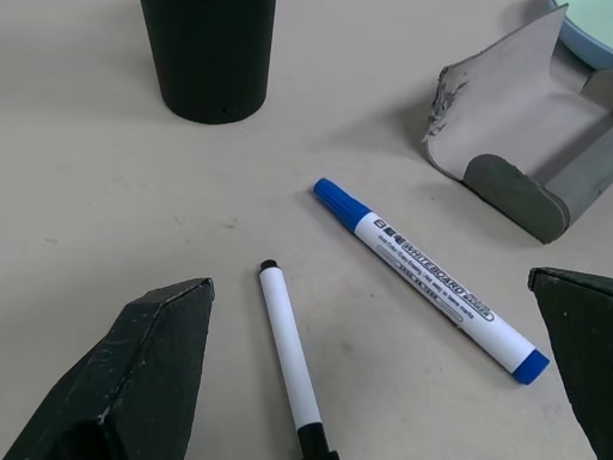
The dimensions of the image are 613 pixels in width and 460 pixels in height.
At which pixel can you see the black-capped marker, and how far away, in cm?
(290,356), 14.8 cm

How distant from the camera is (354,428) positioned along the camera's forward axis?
0.142m

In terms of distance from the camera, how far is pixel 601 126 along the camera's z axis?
0.849 feet

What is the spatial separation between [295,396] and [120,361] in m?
0.083

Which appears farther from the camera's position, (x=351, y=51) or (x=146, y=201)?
(x=351, y=51)

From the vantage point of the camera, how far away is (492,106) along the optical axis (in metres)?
0.248

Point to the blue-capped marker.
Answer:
(427, 282)

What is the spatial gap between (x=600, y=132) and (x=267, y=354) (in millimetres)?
225

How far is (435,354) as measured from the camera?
16.2 centimetres

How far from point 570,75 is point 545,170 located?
0.109 metres

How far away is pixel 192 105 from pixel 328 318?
0.392 feet

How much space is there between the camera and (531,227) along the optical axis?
0.653 feet

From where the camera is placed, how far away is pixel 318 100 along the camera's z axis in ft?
0.813

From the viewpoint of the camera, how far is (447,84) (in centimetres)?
20.6

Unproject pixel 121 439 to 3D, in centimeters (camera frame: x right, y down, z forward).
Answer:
(-2.4, 2.7, 6.1)

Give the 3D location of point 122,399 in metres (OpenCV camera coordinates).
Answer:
(-0.024, 0.022, 0.062)

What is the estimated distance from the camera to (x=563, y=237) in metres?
0.203

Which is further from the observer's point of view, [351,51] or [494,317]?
[351,51]

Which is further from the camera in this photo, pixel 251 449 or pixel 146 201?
pixel 146 201
